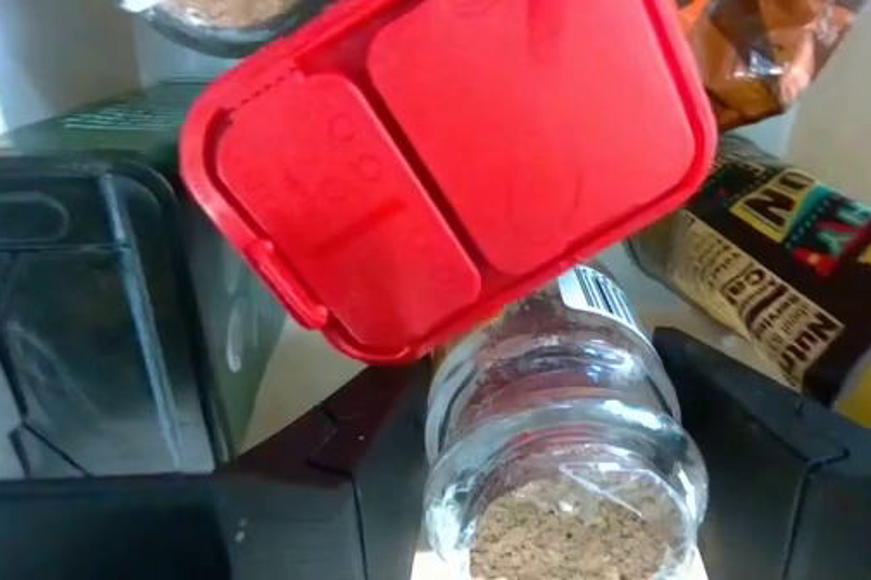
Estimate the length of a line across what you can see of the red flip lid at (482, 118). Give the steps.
Actual size ~ 5.9 cm
Opposite edges: (245, 258), (675, 5)
Apparent size = sqrt((675 - 245)**2 + (258 - 5)**2) = 499 px
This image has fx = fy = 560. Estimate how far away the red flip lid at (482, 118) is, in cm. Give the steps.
Depth = focal length * actual size / apparent size = 560 * 5.9 / 499 = 6.6 cm
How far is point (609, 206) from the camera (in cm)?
7.1
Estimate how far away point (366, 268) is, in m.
0.072
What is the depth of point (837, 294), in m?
0.098
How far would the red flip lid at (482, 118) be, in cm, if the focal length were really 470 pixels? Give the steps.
Depth = focal length * actual size / apparent size = 470 * 5.9 / 499 = 5.6 cm
